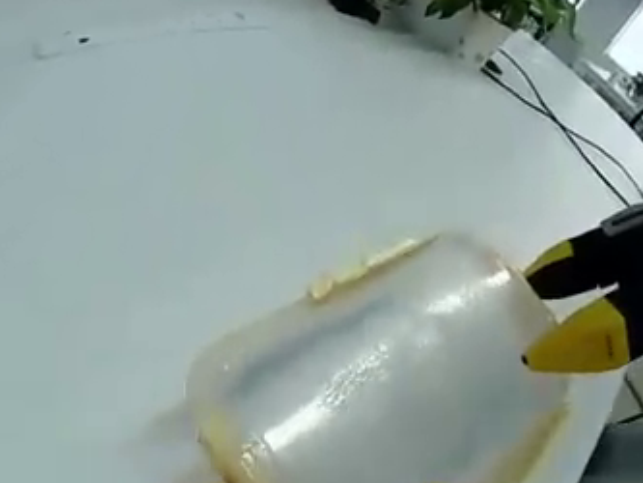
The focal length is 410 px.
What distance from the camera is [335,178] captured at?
31.7 cm

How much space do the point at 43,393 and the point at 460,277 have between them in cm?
20.7

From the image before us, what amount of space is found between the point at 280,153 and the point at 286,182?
33 mm

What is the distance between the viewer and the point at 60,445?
140 mm

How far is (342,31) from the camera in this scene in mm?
550

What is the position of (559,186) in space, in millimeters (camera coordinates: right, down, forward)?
(327, -87, 498)

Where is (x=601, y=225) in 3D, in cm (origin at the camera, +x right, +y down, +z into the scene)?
(16.1, -1.5, 19.7)

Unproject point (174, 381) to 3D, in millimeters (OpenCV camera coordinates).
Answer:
(-72, 66, 181)

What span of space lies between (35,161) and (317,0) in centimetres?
57.1

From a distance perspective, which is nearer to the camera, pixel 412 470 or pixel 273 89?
pixel 412 470

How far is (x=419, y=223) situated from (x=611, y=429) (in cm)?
25.0

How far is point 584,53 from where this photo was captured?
9.083 ft

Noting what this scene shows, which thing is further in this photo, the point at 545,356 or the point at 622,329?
the point at 545,356

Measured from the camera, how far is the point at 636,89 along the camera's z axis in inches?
90.03

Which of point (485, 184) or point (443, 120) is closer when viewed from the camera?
point (485, 184)

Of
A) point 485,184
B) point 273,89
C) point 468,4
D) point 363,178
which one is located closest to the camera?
point 363,178

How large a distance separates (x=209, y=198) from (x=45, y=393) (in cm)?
15.7

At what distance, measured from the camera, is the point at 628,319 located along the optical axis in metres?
0.132

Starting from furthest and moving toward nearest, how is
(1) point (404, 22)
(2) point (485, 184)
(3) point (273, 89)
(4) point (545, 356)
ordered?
(1) point (404, 22), (2) point (485, 184), (3) point (273, 89), (4) point (545, 356)

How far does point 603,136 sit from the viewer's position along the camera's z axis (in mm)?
882

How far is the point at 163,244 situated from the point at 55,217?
0.074 m

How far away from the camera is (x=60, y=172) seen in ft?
0.766

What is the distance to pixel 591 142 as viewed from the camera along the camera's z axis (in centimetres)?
76.0
